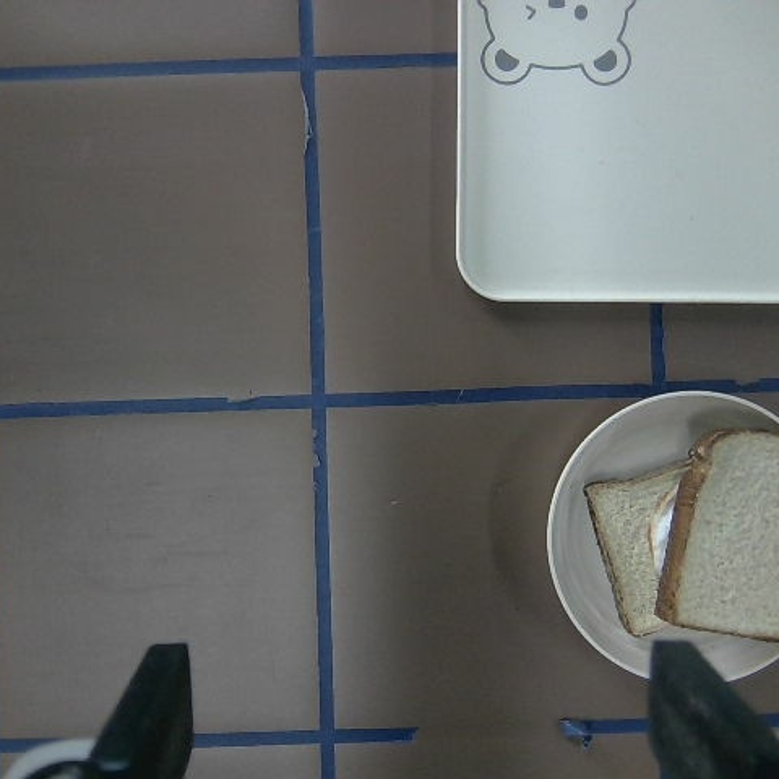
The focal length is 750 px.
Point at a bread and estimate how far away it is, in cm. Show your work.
Location: (745, 520)
Opposite edges: (729, 632), (760, 431)
Size in the image = sqrt((760 - 729)^2 + (632 - 431)^2) = 203 px
Real size: about 13.0 cm
Distance = focal length * real size / size in the image = 750 * 13.0 / 203 = 48.0 cm
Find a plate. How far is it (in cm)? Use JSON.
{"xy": [651, 434], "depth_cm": 52.4}
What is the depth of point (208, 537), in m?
0.530
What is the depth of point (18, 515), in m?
0.530
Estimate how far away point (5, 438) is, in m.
0.530
